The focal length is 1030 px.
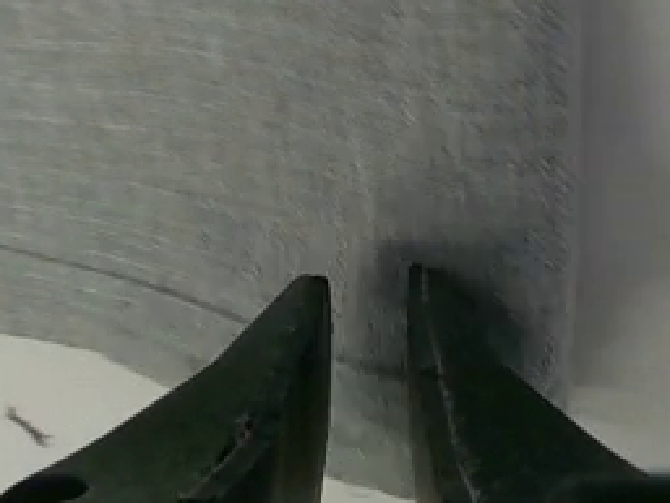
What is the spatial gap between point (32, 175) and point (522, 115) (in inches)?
3.78

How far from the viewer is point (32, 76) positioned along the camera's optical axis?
0.182 m

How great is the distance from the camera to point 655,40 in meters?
0.134

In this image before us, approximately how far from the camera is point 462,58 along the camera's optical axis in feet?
0.473

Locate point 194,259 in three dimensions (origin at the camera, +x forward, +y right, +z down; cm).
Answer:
(18.6, -2.5, 0.1)

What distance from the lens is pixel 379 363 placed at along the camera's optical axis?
0.578 feet

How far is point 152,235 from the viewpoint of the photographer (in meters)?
0.188

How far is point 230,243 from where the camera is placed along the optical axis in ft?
0.591

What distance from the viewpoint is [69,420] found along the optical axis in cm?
23.4

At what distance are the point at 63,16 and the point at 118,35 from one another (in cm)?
1.1

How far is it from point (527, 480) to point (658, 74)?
78mm

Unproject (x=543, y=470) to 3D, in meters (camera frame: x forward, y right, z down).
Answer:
(0.079, 0.016, 0.017)

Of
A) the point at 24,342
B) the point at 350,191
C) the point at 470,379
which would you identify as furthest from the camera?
the point at 24,342

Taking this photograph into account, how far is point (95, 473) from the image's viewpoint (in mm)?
81

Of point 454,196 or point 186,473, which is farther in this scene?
point 454,196

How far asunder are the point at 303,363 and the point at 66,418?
0.447ft

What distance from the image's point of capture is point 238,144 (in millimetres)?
170

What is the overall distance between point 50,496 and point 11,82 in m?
0.125

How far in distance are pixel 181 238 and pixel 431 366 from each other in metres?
0.088

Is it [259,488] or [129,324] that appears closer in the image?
[259,488]

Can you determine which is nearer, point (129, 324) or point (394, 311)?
point (394, 311)

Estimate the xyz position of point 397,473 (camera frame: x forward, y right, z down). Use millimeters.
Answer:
(196, 12, 41)

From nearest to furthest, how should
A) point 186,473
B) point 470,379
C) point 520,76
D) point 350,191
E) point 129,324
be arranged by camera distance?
point 186,473 → point 470,379 → point 520,76 → point 350,191 → point 129,324
